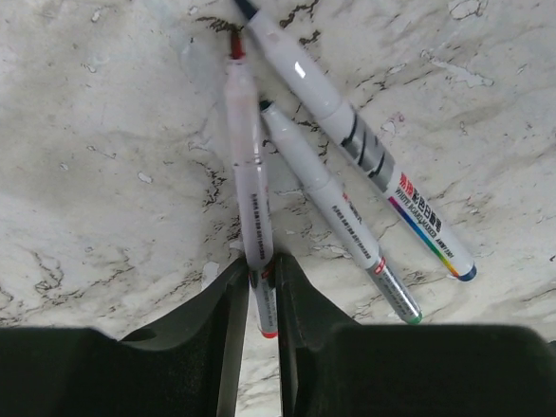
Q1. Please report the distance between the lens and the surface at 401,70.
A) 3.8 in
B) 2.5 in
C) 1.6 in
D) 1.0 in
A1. A)

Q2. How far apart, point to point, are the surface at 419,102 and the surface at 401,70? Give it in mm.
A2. 12 mm

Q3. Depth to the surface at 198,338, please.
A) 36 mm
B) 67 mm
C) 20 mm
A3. B)

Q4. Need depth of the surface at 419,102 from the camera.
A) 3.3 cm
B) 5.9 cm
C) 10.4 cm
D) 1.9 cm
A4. C)

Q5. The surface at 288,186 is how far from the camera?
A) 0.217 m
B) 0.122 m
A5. B)

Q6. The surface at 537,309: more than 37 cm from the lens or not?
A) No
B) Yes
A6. A)

